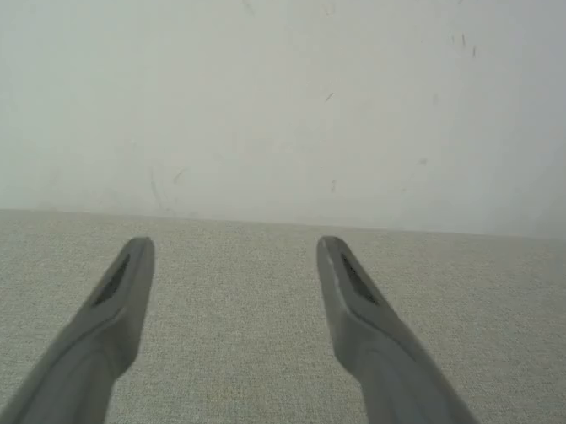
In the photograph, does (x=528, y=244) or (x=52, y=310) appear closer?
(x=52, y=310)

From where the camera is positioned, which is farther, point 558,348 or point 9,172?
point 9,172

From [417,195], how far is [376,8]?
0.283m

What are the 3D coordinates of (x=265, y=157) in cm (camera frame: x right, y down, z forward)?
(-2.7, -8.0, 60.1)

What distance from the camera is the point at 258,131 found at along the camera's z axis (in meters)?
0.579

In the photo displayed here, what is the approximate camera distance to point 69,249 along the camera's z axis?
0.380 metres

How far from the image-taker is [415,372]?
0.068m

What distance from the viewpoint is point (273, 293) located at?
339 mm

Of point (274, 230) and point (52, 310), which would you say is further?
point (274, 230)

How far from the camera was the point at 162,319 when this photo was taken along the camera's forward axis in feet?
0.982

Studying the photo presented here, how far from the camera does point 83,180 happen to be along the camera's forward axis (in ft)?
1.959

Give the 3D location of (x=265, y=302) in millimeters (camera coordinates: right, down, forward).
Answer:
(-15, 70, 328)

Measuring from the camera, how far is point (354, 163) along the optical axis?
0.617 m

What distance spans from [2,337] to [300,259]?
24.0cm

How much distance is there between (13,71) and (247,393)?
50.9 centimetres

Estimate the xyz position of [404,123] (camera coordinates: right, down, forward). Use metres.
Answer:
(0.168, -0.124, 0.592)

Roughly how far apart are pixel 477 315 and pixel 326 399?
152mm

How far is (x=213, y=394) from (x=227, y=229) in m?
0.210

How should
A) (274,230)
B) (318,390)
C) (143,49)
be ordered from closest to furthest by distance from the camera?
1. (318,390)
2. (274,230)
3. (143,49)

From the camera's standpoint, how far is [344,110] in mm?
574

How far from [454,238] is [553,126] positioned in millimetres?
300

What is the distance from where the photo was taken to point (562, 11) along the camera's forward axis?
0.530m

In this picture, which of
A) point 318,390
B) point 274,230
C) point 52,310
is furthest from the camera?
point 274,230
